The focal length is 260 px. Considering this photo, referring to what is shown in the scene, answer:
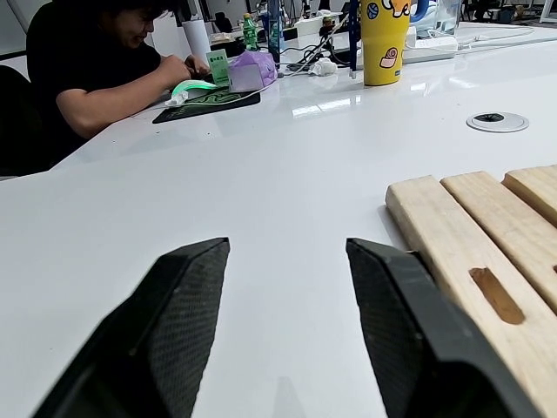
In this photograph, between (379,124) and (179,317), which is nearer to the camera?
(179,317)

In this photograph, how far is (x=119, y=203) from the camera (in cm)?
30.0

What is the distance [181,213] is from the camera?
0.260 m

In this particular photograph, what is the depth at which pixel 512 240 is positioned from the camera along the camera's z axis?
0.453 feet

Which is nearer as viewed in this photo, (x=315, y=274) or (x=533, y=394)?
(x=533, y=394)

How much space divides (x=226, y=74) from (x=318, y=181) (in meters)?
0.681

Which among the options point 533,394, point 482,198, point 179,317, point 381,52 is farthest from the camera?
point 381,52

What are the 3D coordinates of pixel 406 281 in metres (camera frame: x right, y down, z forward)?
(0.029, 0.013, 0.063)

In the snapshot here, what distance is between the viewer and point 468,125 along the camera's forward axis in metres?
0.298

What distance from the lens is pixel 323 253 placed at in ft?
0.603

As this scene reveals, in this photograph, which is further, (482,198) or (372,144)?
(372,144)

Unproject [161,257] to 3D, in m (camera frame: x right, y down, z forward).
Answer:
(-0.034, 0.008, 0.073)

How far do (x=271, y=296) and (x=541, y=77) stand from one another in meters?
0.520

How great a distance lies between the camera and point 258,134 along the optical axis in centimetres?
40.1

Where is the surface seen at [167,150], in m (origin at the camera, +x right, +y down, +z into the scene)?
(-0.185, -0.124, 0.419)

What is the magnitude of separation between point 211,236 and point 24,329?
0.139 m

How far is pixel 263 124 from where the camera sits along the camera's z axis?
437 millimetres

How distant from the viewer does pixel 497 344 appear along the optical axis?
102mm

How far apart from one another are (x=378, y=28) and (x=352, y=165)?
335 mm

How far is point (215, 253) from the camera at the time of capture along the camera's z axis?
87mm

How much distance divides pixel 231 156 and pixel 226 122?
0.557 feet

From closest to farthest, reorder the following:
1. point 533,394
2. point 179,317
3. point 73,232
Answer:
point 179,317 → point 533,394 → point 73,232

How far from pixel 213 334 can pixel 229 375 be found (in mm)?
59
